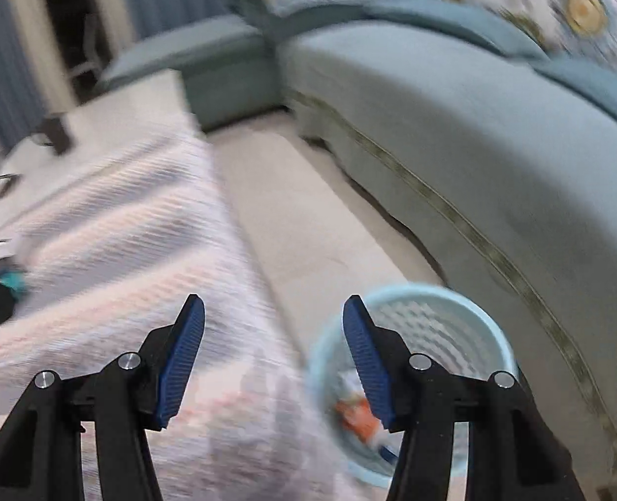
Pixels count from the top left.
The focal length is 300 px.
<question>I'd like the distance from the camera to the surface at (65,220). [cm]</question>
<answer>33.8</answer>
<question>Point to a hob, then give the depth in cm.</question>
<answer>no hob visible</answer>
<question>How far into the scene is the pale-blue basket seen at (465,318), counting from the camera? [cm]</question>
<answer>38.3</answer>
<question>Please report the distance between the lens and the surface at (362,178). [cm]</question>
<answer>84.2</answer>
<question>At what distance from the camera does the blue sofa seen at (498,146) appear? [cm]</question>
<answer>38.4</answer>
